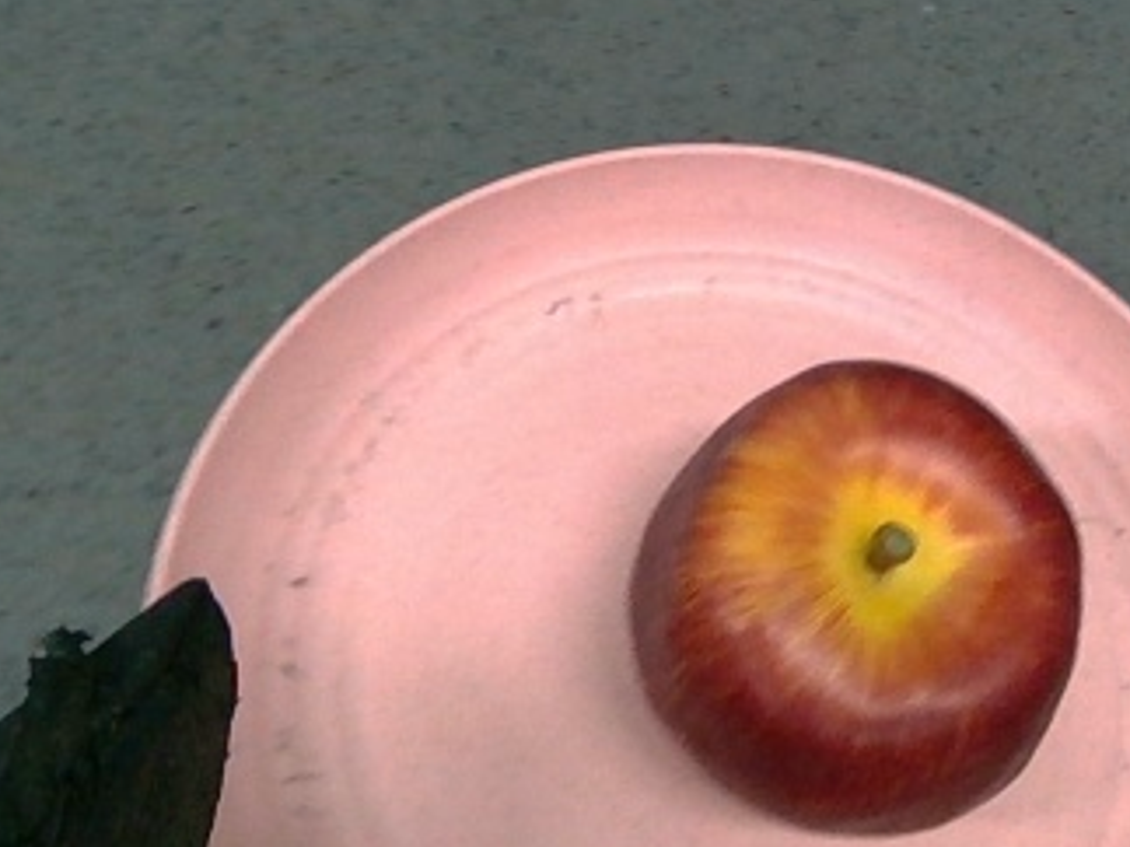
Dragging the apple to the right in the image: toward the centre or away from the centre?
away from the centre

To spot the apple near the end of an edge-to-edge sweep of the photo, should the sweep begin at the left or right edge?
left

